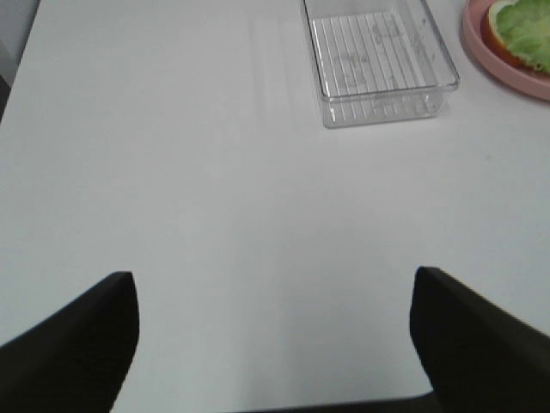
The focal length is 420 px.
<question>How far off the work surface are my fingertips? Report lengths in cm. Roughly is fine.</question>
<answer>I'd estimate 23 cm.</answer>
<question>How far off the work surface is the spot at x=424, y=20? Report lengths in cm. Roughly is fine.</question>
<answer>Its height is 4 cm.</answer>
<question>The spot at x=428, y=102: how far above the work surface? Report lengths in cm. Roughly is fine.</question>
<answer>It's 2 cm up.</answer>
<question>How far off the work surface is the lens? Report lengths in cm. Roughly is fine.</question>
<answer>It's 35 cm up.</answer>
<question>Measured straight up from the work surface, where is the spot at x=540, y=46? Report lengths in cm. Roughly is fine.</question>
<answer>It's 3 cm up.</answer>
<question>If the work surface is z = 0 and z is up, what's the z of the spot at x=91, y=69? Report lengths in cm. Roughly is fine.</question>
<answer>Its height is 0 cm.</answer>
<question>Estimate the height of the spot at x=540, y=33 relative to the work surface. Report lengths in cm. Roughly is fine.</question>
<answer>It's 3 cm up.</answer>
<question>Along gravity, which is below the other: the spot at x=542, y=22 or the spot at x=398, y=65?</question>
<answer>It's the spot at x=398, y=65.</answer>
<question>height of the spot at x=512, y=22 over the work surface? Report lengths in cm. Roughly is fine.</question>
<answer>Its height is 3 cm.</answer>
